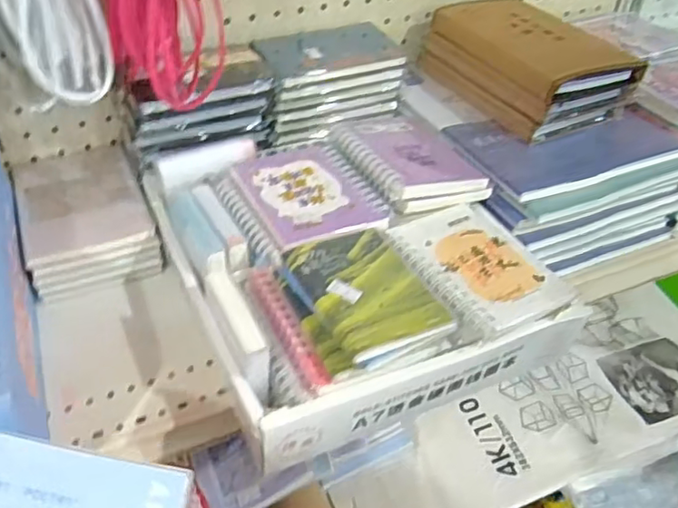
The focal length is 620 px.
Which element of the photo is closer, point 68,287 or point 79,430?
point 79,430

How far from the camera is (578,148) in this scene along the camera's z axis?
568 millimetres

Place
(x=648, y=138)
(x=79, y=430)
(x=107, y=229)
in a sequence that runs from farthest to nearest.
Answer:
(x=648, y=138) → (x=107, y=229) → (x=79, y=430)

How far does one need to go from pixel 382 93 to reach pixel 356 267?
259 mm

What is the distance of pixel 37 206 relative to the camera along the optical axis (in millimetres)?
514

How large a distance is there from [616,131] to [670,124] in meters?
0.051

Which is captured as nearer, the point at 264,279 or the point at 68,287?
the point at 264,279

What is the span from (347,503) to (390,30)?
0.486m

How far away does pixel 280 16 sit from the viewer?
596mm

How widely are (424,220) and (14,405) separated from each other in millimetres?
302

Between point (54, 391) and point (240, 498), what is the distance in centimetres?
20.5

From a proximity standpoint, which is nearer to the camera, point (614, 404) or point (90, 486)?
point (90, 486)

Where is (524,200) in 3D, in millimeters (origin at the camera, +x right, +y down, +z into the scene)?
(146, -42, 509)

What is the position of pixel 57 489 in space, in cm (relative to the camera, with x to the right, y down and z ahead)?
(-13.4, 11.2, 28.0)

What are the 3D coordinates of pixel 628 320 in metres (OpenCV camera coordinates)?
(0.340, 0.081, 0.756)

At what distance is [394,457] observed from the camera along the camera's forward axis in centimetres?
62.7

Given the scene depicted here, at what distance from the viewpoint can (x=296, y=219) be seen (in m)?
0.450

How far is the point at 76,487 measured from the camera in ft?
0.925

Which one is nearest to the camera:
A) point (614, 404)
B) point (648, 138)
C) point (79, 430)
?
point (79, 430)

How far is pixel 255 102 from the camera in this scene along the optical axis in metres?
0.548

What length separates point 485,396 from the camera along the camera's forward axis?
670 millimetres

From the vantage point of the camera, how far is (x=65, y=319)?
0.478 m

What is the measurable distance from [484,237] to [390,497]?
0.947ft
